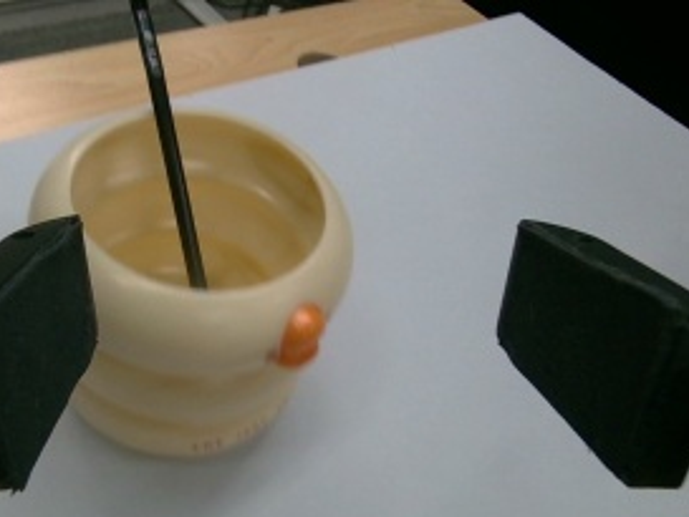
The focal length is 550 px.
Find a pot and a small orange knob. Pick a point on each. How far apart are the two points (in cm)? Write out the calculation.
Pot: pixel (200, 329), depth ≈ 14.7 cm
Small orange knob: pixel (301, 334), depth ≈ 15.5 cm
Gap across the image ≈ 2.8 cm
Depth gap = 15.5 - 14.7 = 0.8 cm
Straight-line distance = √(gap across the image² + depth gap²) = √(2.8² + 0.8²) = 2.9 cm
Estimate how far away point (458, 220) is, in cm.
34.0
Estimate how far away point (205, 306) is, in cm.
14.6
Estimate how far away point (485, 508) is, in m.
0.233
